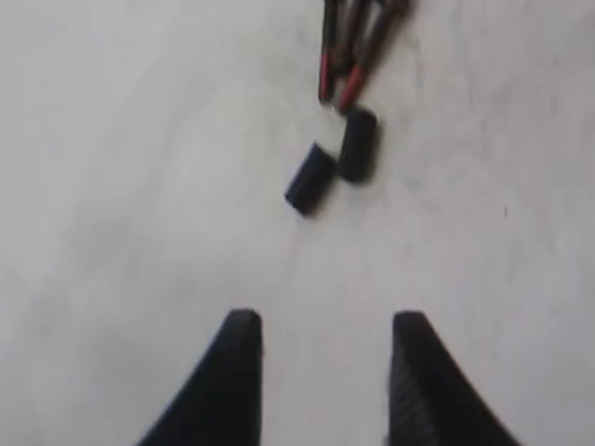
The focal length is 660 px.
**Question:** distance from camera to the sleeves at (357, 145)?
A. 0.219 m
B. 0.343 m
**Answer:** B. 0.343 m

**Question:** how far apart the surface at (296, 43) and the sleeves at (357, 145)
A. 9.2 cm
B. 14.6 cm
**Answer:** A. 9.2 cm

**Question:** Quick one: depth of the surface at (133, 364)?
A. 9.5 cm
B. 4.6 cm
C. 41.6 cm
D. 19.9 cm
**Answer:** C. 41.6 cm

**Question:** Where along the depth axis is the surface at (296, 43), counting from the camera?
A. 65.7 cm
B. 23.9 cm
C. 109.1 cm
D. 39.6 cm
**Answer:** D. 39.6 cm

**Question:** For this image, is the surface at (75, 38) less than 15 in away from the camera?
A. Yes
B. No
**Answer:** B. No

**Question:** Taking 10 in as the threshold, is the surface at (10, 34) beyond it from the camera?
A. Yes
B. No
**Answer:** A. Yes

